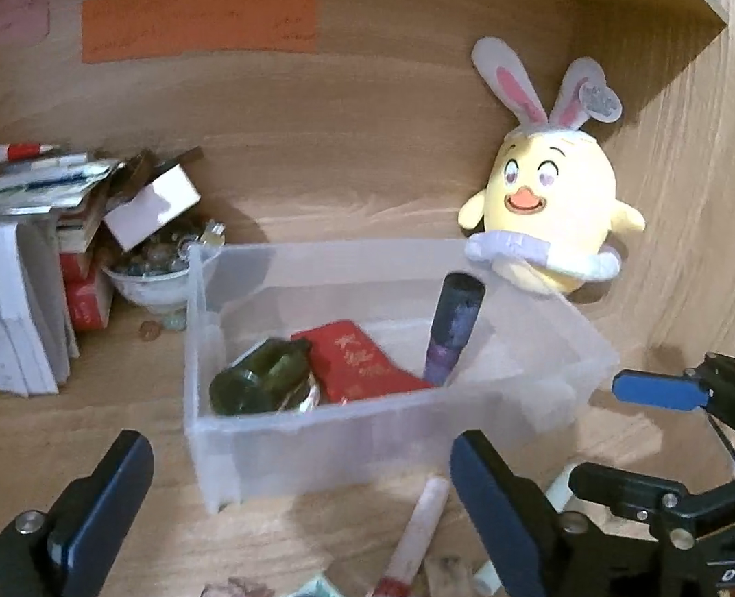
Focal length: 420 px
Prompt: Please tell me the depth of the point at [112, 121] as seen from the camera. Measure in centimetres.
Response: 29.3 centimetres

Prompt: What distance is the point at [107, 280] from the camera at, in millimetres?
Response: 301 millimetres

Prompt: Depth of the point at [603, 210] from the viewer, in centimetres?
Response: 36.3 centimetres

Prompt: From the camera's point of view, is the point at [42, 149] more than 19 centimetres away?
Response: Yes

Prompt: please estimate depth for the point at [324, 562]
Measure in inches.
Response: 7.2 inches

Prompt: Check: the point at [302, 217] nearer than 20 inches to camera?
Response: Yes

